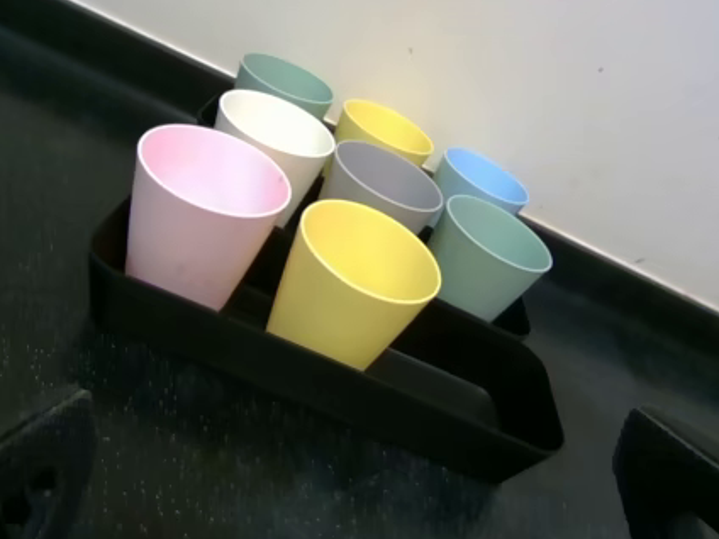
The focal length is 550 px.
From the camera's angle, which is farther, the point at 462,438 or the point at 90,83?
the point at 90,83

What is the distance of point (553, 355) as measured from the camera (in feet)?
1.538

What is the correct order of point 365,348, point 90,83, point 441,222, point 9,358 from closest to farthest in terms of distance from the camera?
point 9,358
point 365,348
point 441,222
point 90,83

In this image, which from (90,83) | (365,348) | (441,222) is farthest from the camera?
(90,83)

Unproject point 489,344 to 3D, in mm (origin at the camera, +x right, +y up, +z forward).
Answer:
(85, -50, 369)

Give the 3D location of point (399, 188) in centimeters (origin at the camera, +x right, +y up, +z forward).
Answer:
(3.0, 6.2, 42.3)

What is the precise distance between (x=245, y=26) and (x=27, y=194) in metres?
0.287

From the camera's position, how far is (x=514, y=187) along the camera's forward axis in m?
0.520

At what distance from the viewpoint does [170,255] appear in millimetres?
271

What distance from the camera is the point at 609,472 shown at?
373 mm

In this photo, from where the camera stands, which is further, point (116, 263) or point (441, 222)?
point (441, 222)

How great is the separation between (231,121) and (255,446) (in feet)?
0.661

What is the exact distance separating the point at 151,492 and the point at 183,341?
7.6 centimetres

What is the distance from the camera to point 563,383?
0.437m

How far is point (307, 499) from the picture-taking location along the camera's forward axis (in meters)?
0.256

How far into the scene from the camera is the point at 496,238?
42.9cm

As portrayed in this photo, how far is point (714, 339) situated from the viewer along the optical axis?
0.638 m

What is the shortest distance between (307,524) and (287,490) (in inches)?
0.70

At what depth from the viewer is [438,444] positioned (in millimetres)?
302

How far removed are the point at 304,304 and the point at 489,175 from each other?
31.0 centimetres

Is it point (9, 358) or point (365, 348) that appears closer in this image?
point (9, 358)

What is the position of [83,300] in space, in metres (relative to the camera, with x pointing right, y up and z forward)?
(-0.148, -0.017, 0.287)

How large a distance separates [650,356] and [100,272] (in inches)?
20.42
